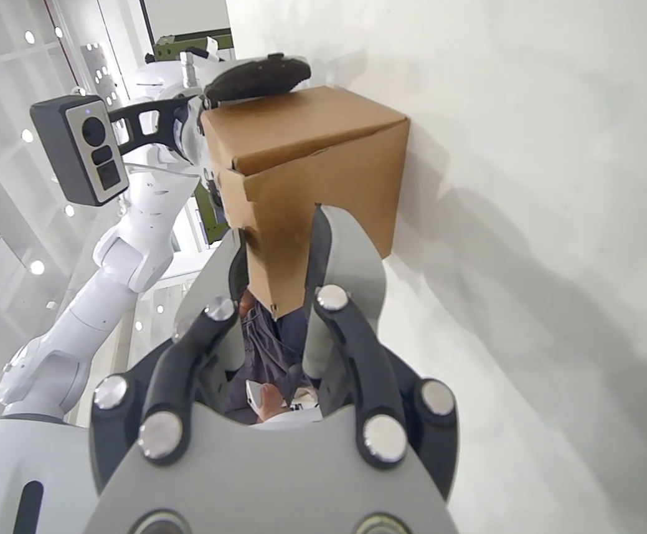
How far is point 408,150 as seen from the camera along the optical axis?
126 mm

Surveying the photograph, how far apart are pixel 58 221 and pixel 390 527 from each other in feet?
21.39

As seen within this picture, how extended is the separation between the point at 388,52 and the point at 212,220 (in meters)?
1.07

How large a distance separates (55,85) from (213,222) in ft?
22.78

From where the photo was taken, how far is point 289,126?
11.8 centimetres

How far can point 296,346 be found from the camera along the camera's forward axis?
861 millimetres

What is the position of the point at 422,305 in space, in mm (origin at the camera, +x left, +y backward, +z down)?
(-48, -158, 19)

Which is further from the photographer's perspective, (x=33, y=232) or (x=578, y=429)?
(x=33, y=232)

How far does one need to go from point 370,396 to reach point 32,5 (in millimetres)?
8416

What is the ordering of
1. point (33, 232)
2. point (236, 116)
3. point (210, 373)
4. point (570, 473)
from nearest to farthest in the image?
point (210, 373)
point (570, 473)
point (236, 116)
point (33, 232)

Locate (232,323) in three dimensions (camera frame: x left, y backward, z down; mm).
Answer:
(26, -82, 15)

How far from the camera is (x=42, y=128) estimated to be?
0.509 ft

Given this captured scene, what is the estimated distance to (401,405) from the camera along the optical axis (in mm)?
68

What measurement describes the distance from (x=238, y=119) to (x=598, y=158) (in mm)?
128

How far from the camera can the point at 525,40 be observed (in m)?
0.07

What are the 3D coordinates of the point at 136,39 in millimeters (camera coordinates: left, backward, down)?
(3554, -4596, -4334)

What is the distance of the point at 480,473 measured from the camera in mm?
154

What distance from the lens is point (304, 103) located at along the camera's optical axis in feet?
0.46

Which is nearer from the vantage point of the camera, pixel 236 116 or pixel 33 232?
pixel 236 116

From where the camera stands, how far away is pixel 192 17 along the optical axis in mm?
1158

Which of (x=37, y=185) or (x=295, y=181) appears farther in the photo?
(x=37, y=185)

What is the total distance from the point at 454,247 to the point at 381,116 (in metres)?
0.06

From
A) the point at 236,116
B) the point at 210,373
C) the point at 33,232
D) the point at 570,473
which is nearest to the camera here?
the point at 210,373
